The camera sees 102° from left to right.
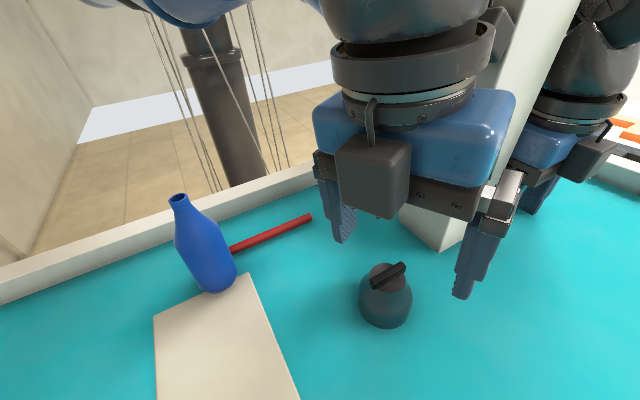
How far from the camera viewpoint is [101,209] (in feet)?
6.593

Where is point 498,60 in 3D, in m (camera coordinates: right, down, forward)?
(0.115, -0.090, 0.167)

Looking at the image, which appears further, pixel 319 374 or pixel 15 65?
pixel 15 65

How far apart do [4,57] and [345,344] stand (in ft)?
12.351

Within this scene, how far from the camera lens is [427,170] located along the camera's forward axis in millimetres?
124

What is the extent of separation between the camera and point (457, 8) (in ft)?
0.290

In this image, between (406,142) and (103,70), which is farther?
(103,70)

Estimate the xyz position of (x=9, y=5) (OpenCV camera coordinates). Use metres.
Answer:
(-3.307, -2.072, 2.764)

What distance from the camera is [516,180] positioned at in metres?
0.132

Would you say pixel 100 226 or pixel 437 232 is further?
pixel 100 226

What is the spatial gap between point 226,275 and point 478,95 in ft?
0.878

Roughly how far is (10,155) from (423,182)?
9.578 feet

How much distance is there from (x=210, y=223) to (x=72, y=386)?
0.587ft

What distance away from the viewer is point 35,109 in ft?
8.051

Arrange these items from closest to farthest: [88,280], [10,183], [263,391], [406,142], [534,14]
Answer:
[406,142], [534,14], [263,391], [88,280], [10,183]

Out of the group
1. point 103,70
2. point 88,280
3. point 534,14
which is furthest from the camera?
point 103,70

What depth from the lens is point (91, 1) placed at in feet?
1.338

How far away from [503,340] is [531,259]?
0.113 m

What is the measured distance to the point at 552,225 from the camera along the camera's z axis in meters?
0.329

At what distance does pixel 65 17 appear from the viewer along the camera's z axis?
3430 millimetres

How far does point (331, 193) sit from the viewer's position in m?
0.202

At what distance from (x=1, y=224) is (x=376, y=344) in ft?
7.895

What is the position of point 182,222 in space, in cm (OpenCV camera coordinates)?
(-12.5, 2.0, 23.6)
